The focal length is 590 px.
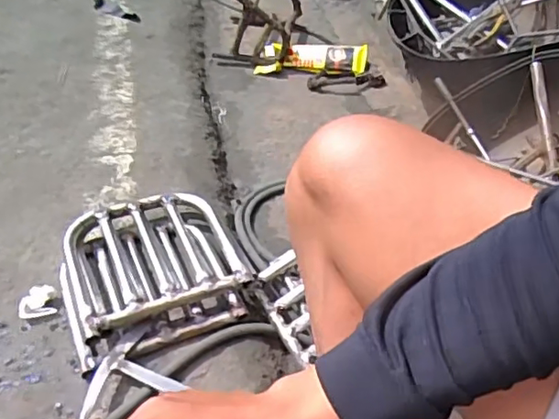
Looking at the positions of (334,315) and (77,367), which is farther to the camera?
(77,367)

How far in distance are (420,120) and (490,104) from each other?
0.311 metres

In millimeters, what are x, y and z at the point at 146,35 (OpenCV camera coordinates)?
(-364, -478, 1601)

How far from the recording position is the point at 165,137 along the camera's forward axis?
124.5 centimetres

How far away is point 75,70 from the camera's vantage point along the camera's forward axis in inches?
56.32

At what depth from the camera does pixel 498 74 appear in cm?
105.1

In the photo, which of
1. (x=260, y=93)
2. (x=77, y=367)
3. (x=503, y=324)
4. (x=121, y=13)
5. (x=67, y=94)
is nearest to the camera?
(x=503, y=324)

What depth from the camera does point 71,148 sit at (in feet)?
3.946

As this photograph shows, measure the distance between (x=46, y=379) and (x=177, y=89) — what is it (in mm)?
773

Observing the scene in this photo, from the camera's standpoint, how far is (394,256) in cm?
43.3

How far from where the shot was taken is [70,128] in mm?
1253

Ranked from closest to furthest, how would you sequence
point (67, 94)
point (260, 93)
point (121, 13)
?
point (67, 94)
point (260, 93)
point (121, 13)

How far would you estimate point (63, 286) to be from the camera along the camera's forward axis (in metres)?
0.902

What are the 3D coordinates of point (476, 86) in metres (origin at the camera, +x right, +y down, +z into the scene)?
(0.360, -0.225, 1.046)

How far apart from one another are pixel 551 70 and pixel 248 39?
933mm

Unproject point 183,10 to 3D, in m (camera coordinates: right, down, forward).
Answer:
(-0.290, -0.606, 1.768)

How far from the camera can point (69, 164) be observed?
115.7cm

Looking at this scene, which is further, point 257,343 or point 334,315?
point 257,343

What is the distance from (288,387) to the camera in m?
0.388

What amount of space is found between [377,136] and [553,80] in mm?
744

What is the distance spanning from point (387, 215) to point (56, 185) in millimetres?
853

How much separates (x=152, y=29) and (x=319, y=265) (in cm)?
132.0

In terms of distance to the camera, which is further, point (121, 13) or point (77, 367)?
point (121, 13)
